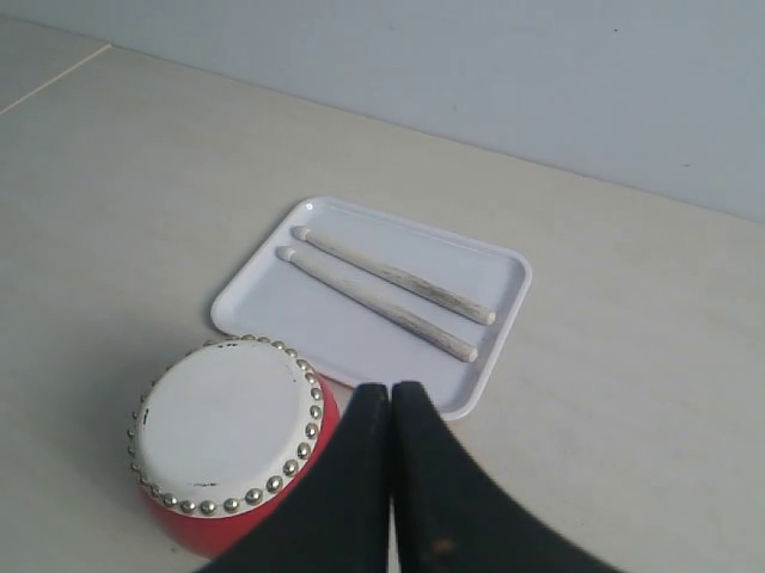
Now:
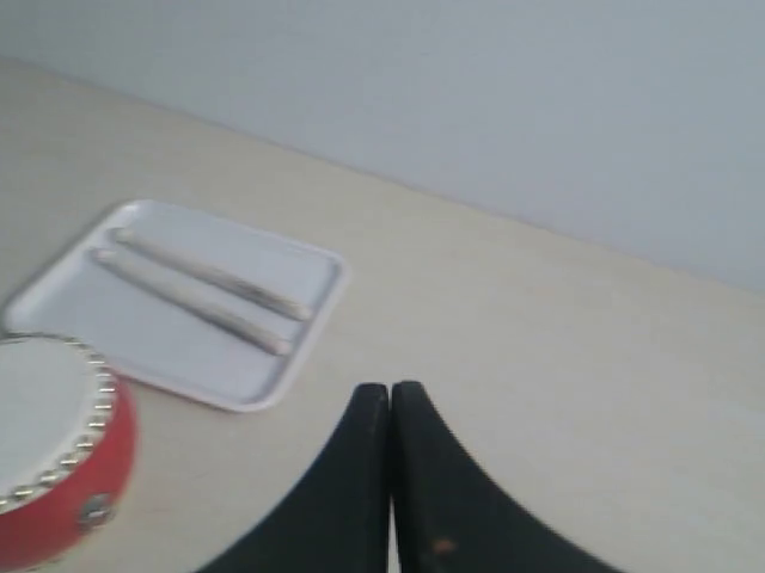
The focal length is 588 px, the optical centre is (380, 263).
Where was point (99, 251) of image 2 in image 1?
[286, 249]
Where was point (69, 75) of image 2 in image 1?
[249, 77]
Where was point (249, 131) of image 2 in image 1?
[419, 123]
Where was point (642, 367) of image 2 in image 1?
out of view
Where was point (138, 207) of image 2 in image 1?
[316, 204]
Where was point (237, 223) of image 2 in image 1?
[414, 220]
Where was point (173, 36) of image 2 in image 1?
[349, 32]
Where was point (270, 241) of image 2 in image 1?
[449, 239]
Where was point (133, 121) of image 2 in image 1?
[308, 118]
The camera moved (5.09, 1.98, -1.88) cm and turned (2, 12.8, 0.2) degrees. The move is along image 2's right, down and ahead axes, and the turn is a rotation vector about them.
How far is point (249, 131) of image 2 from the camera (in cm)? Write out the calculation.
Same point in image 1: (419, 123)
Lens distortion: small
With the camera's turn undone = (419, 123) rotated by (-2, -12.8, -0.2) degrees = (287, 143)
Disparity in x = 287 - 249 = 38 px
Pixels from centre = 287 - 380 = -93 px
Depth = (focal length × move right - pixels from centre × move ahead) / disparity = (588 × 5.09 - (-93) × (-1.88)) / 38 = (2992.92 - 174.84) / 38 = 2818.08 / 38 = 74.2 cm
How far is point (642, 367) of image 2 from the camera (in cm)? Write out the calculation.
Same point in image 1: out of view, so can't triangulate
Depth by eye ≈ 55.5 cm
